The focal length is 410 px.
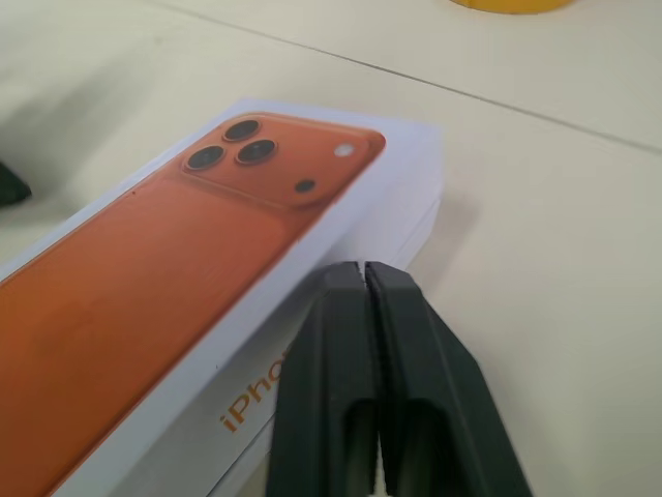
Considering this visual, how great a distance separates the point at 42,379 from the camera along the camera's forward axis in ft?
0.288

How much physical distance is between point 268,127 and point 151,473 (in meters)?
0.113

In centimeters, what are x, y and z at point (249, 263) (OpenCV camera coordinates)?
(-1.8, 0.4, 9.9)

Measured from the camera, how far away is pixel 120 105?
0.787ft

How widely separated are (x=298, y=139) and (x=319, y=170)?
0.024m

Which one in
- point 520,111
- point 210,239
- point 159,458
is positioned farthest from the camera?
point 520,111

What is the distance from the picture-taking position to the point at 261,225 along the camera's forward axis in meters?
0.108

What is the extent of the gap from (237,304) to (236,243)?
2.0cm

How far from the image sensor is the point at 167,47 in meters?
0.279

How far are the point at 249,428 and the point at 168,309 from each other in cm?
3.4

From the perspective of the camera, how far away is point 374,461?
2.47 inches

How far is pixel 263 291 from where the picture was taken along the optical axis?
0.302ft

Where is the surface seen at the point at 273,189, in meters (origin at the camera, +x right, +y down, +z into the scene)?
(-0.015, -0.017, 0.119)

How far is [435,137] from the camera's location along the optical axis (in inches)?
4.78

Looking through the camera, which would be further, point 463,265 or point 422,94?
point 422,94

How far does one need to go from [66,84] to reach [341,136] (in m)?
0.223

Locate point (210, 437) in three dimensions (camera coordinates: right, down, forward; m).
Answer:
(-0.024, 0.040, 0.086)

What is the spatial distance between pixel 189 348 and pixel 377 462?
44 millimetres

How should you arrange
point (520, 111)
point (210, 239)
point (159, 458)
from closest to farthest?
point (159, 458) < point (210, 239) < point (520, 111)

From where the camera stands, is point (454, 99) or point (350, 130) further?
point (454, 99)

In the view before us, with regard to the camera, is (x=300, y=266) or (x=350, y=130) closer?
(x=300, y=266)

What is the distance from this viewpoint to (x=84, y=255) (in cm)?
11.9

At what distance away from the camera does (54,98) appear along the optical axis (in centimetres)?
24.9
